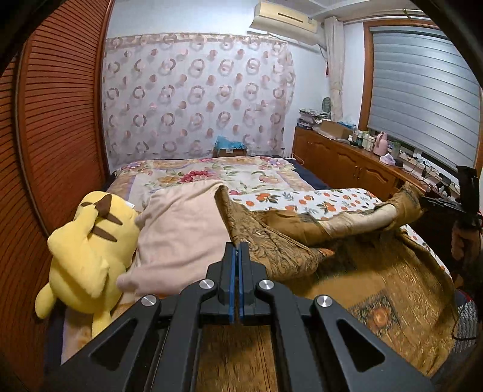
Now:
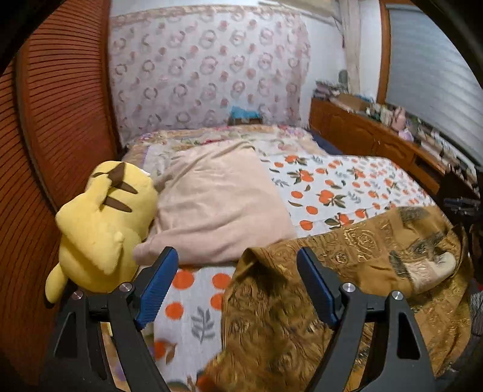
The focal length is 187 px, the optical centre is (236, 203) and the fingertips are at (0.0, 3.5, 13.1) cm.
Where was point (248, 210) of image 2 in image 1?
[213, 250]
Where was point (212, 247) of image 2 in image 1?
[180, 281]
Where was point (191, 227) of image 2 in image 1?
[165, 263]
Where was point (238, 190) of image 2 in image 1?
[206, 232]
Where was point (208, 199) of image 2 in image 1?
[180, 239]
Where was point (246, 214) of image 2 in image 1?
[211, 254]
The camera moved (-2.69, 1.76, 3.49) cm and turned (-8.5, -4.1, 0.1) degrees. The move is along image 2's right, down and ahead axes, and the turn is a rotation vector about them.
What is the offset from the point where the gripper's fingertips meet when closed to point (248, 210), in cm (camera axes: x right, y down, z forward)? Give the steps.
Match in image 1: (213, 250)
Lens distortion: small
With the camera's turn undone = (213, 250) rotated by (8.5, 4.1, -0.1) degrees = (227, 221)
Shift in x = 227 - 248 = -21 px
Pixels from centre = 227 - 236 = -9 px
Depth = (focal length · move right - pixels from centre · move ahead) / shift = (187 · (-2.69) - (-9) · 3.49) / (-21) = (-503.03 - (-31.41)) / (-21) = -471.62 / (-21) = 22.5 cm
Right of the camera = (x - centre x) · depth / focal length = (248 - 236) · 22.5 / 187 = 1.4 cm
Down from the camera = (y - centre y) · depth / focal length = (210 - 203) · 22.5 / 187 = 0.8 cm
Offset = (right, down, depth) - fingertips = (1.4, 0.8, 22.5) - (0.0, 3.5, 13.1) = (1.4, -2.7, 9.4) cm
Is that point where the fingertips would close? no
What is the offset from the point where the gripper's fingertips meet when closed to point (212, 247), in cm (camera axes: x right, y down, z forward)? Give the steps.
Match in image 1: (180, 281)
Lens distortion: too large to triangulate
Depth by eye ≈ 19.0 cm
Right of the camera = (x - centre x) · depth / focal length = (212 - 236) · 19.0 / 187 = -2.4 cm
Down from the camera = (y - centre y) · depth / focal length = (247 - 203) · 19.0 / 187 = 4.5 cm
Offset = (right, down, depth) - fingertips = (-2.4, 4.5, 19.0) - (0.0, 3.5, 13.1) = (-2.4, 1.0, 5.9) cm
Is that point where the fingertips would close? no
